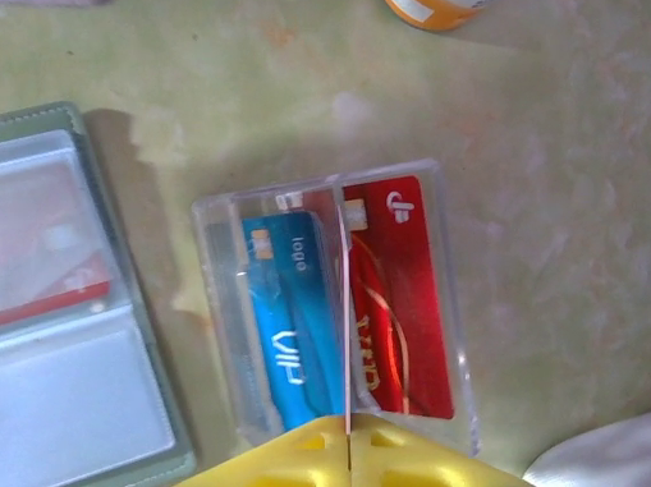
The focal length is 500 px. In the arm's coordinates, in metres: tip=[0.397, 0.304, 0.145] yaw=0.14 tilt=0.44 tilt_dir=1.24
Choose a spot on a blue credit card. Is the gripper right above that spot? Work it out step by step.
Blue credit card: pixel (288, 275)
Going straight down, the gripper lands at: (294, 336)
Offset right in the picture ≈ -0.002 m
Offset up in the picture ≈ 0.022 m
Picture right, in the arm's axes = (cos(yaw), sin(yaw)) = (cos(0.14), sin(0.14)) = (0.990, 0.140)
Picture up, in the arm's axes = (-sin(yaw), cos(yaw)) = (-0.140, 0.990)
Move = offset right × picture right + offset up × picture up = -0.002 × (0.990, 0.140) + 0.022 × (-0.140, 0.990) = (-0.005, 0.021) m
Goal = tip + move = (0.397, 0.304) + (-0.005, 0.021) = (0.392, 0.325) m
Length of the move = √((-0.005)² + 0.021²) = 0.022 m
Lined up (within 0.02 m)? 0.022 ≥ 0.02, so no
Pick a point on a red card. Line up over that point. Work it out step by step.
Red card: pixel (395, 301)
Going straight down, the gripper lands at: (294, 336)
Offset right in the picture ≈ 0.034 m
Offset up in the picture ≈ 0.013 m
Picture right, in the arm's axes = (cos(yaw), sin(yaw)) = (cos(0.14), sin(0.14)) = (0.990, 0.140)
Picture up, in the arm's axes = (-sin(yaw), cos(yaw)) = (-0.140, 0.990)
Move = offset right × picture right + offset up × picture up = 0.034 × (0.990, 0.140) + 0.013 × (-0.140, 0.990) = (0.032, 0.018) m
Goal = tip + move = (0.397, 0.304) + (0.032, 0.018) = (0.429, 0.322) m
Length of the move = √(0.032² + 0.018²) = 0.037 m
Already lined up (within 0.02 m)? 0.037 ≥ 0.02, so no
